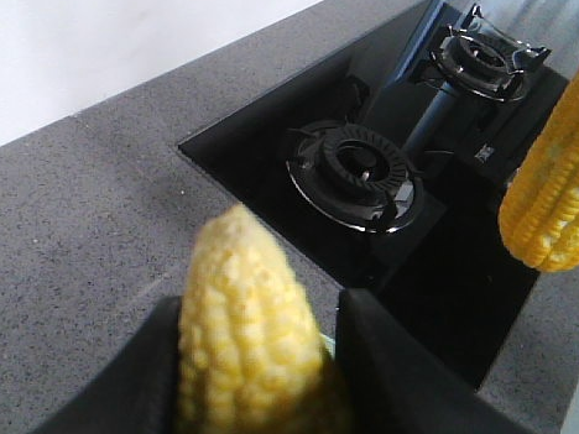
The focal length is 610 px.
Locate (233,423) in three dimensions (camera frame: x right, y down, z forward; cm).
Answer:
(-0.7, 2.5, 7.5)

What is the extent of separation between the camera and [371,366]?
9.1 cm

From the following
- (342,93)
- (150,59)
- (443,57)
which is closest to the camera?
(150,59)

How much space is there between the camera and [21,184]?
0.590 meters

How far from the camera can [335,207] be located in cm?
69.3

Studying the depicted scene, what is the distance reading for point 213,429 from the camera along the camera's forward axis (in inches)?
2.90

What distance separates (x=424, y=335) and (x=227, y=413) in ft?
1.897

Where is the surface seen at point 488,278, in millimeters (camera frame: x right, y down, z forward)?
(226, 69, 718)

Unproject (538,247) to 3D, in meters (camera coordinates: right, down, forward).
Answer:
(0.115, 0.014, 0.293)

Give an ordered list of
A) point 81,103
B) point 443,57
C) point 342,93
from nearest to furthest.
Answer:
point 81,103, point 342,93, point 443,57

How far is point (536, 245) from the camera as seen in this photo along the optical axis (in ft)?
0.959

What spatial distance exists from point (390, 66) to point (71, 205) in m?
0.566

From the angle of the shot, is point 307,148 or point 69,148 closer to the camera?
point 69,148

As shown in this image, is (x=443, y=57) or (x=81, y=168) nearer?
(x=81, y=168)

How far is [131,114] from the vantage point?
701 mm

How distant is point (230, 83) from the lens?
799 millimetres

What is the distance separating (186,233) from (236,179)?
101mm

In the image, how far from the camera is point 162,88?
74.9 cm

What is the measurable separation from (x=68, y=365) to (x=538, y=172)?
1.272ft

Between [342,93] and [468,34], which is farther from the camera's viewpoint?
[468,34]

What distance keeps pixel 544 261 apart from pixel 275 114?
52.9 centimetres

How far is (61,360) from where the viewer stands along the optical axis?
0.497 meters

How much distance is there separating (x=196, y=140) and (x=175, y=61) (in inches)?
5.29
